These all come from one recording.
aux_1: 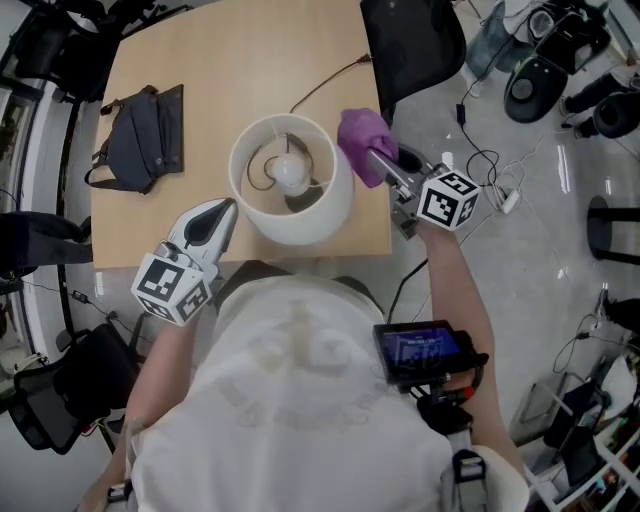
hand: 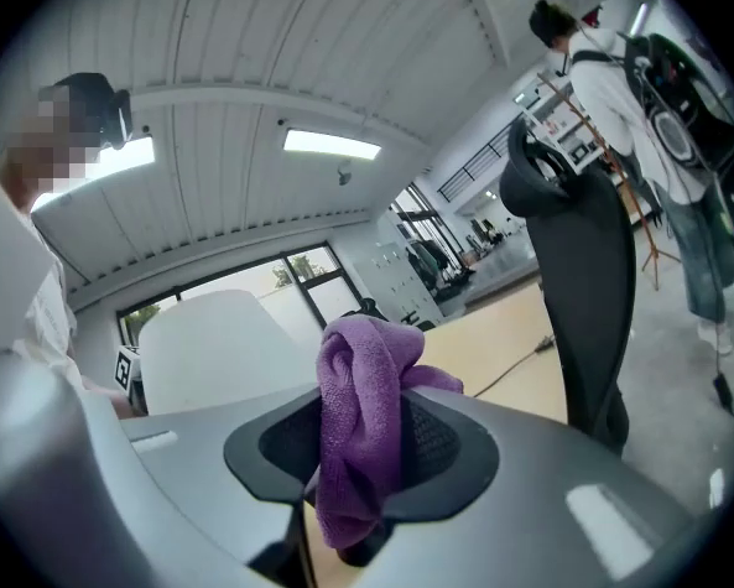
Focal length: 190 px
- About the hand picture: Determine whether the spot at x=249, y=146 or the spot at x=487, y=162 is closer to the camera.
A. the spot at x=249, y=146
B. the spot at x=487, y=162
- A. the spot at x=249, y=146
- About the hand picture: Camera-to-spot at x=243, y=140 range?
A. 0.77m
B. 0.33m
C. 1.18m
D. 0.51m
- C. 1.18m
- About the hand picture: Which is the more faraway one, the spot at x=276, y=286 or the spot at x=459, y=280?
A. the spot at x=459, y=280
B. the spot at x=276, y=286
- A. the spot at x=459, y=280
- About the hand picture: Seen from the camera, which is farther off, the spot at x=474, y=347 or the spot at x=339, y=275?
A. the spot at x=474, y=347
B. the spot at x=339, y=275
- B. the spot at x=339, y=275
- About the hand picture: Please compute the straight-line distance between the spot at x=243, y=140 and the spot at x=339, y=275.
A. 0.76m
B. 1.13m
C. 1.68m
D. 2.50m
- D. 2.50m
